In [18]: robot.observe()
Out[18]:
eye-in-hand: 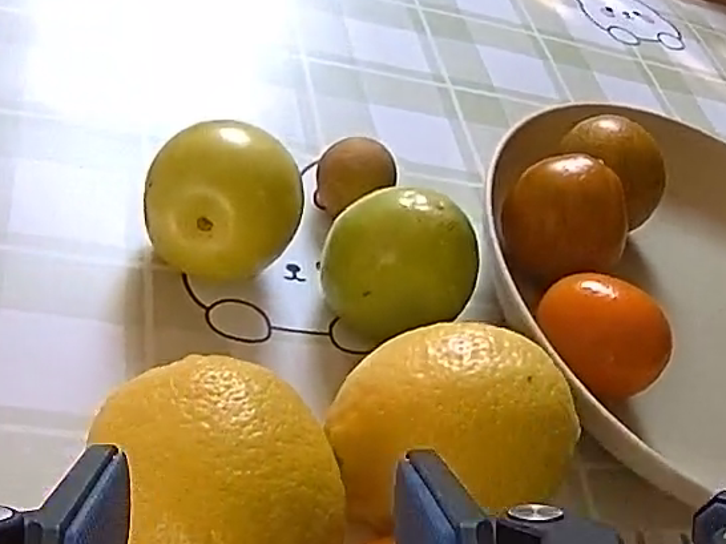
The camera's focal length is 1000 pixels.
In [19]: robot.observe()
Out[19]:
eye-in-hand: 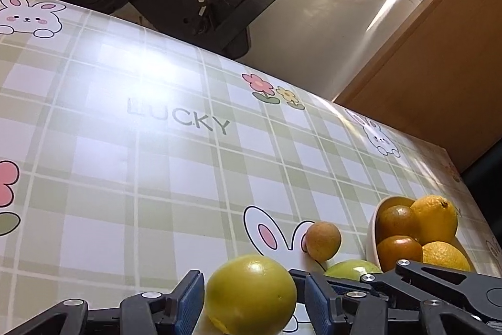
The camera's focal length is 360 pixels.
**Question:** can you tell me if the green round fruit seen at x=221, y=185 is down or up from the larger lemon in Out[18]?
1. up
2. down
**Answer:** 1.

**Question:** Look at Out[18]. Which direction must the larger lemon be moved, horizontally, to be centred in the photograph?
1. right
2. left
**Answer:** 1.

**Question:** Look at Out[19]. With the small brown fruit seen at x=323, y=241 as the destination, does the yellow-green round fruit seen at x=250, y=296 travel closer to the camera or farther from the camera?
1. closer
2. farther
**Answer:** 2.

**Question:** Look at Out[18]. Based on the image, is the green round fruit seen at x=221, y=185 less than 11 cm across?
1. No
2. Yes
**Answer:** 2.

